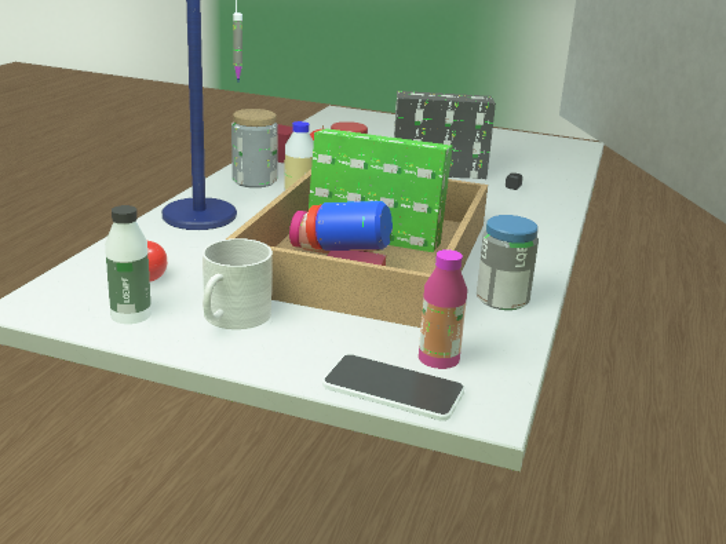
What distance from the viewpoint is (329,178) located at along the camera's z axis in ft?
4.27

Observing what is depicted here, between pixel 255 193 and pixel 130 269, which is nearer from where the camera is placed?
pixel 130 269

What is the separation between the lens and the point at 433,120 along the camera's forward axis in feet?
5.29

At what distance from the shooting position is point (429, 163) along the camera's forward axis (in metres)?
1.25

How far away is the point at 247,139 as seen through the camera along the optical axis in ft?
4.92

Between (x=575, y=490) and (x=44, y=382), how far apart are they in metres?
1.62

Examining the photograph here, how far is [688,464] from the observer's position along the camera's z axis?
238.0cm

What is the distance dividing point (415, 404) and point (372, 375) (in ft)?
0.24

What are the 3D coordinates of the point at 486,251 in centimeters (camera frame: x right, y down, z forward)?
(16.9, -2.8, 112.3)

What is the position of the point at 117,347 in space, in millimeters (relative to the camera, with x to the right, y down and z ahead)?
(-295, 91, 1004)

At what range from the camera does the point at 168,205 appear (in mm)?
1400

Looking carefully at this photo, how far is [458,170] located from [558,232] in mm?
306

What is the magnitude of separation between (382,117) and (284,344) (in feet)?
3.77

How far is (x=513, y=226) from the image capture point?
1.11m

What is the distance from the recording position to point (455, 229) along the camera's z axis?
1401mm

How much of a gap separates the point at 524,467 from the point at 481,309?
1.32 m

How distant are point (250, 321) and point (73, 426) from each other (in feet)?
5.10

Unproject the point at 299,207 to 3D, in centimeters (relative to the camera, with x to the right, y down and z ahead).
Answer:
(-10.5, -10.8, 137.1)

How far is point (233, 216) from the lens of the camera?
1382mm
